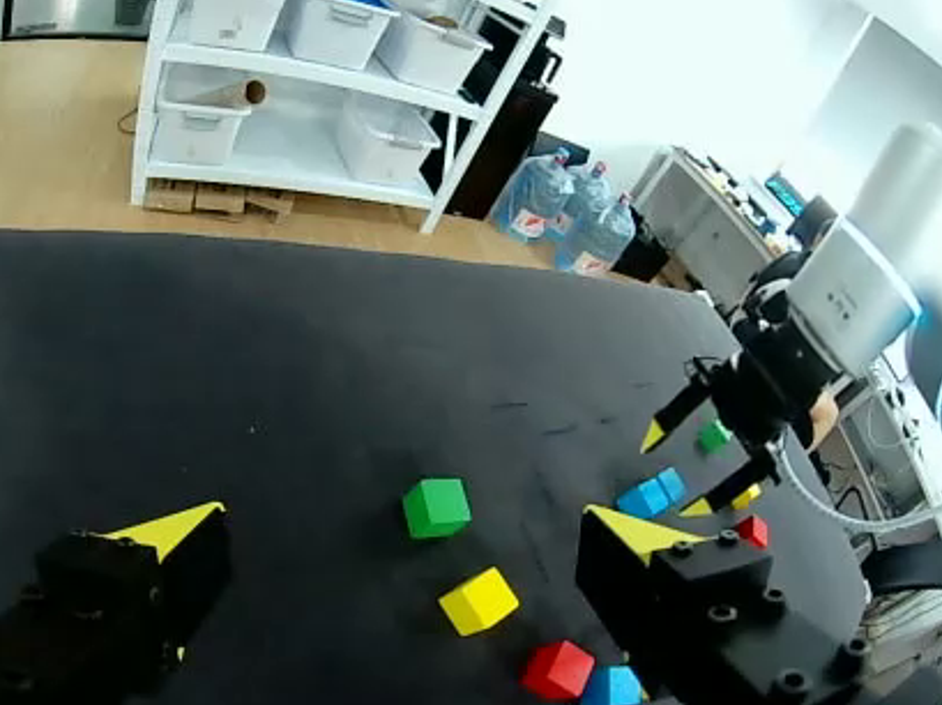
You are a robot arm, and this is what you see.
(1) Measuring sideways from the blue cube at (x=613, y=687), which edge of the frame, right or left, could a ruler reach in the shortest distance?
a) right
b) left
Solution: a)
(2) Say the blue cube at (x=613, y=687) is blown rightward. Does it drift toward the edge or the middle of the image?
a) the middle
b) the edge
Solution: b)
